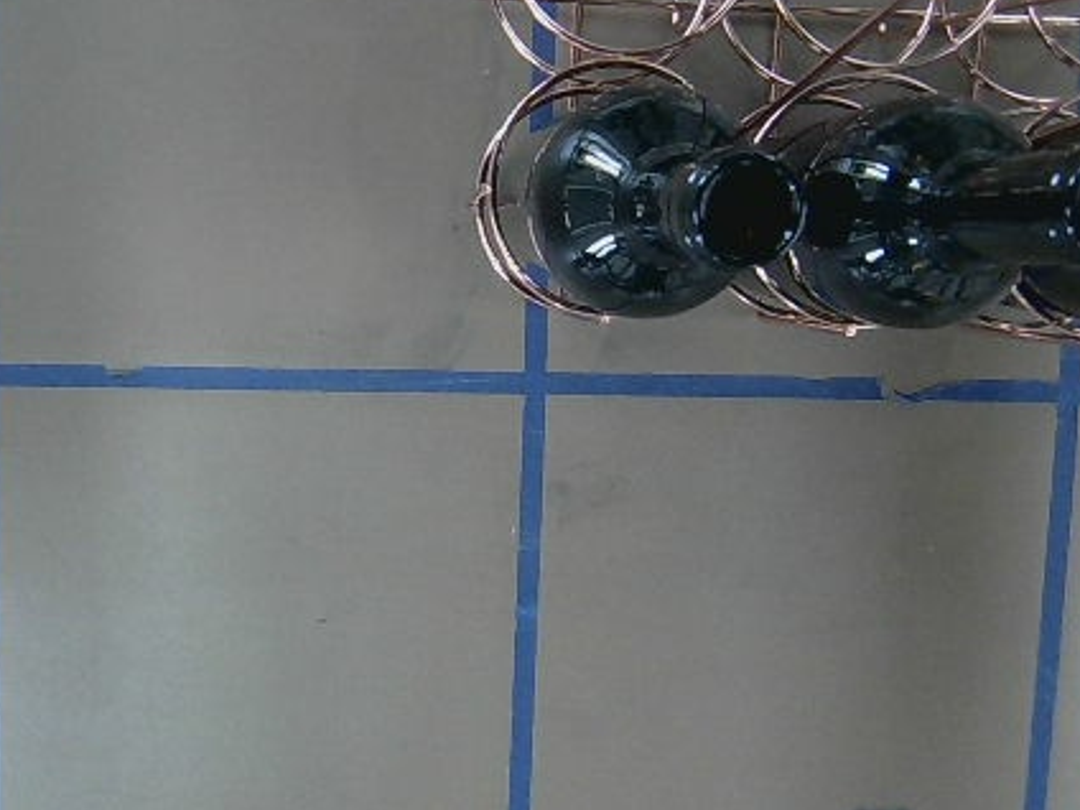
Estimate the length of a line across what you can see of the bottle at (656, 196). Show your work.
True span: about 6.5 cm
Edge pixels: (609, 101), (707, 297)
Span in pixels = sqrt((707 - 609)^2 + (297 - 101)^2) = 219 px
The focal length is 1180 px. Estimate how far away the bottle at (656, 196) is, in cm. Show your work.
Distance = focal length * true span / span in pixels = 1180 * 6.5 / 219 = 35.0 cm
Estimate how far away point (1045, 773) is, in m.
0.535
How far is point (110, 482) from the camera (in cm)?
52.0
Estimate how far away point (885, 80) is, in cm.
49.4
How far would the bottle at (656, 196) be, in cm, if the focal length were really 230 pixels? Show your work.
Distance = focal length * true span / span in pixels = 230 * 6.5 / 219 = 6.8 cm
